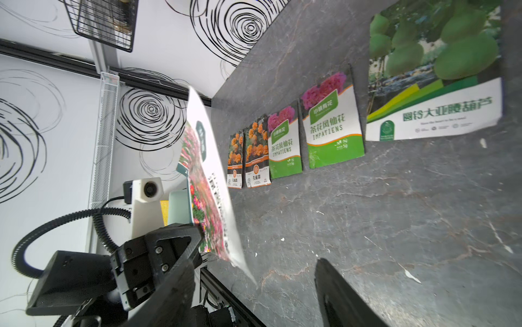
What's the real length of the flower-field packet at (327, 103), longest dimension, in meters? Roughly 0.143 m at its longest.
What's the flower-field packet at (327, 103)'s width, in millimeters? Around 100 mm, I'd say.
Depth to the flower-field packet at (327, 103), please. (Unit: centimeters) Roughly 32.2 cm.
